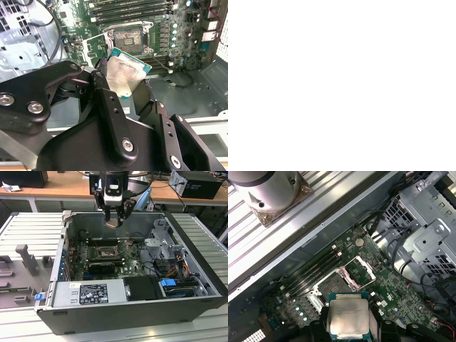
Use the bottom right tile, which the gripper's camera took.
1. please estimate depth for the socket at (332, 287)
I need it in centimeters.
~32.3 cm
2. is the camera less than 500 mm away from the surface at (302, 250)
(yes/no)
Yes
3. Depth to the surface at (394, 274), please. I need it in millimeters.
~329 mm
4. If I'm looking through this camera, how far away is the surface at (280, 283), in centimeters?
~32.7 cm
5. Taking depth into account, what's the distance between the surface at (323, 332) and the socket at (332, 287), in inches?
~9.0 in
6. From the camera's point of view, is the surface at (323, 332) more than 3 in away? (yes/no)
Yes
